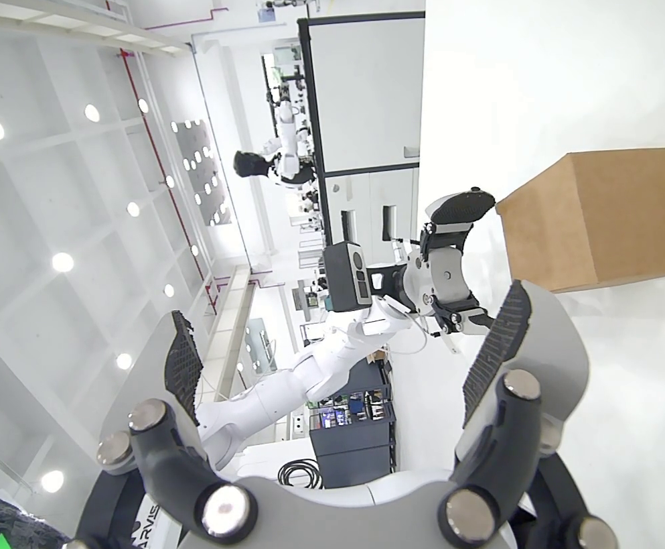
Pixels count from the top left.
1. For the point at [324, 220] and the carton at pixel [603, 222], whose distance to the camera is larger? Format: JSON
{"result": "point at [324, 220]"}
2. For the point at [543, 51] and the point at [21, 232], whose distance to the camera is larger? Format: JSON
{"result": "point at [21, 232]"}
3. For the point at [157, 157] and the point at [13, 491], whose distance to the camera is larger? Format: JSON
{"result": "point at [157, 157]"}
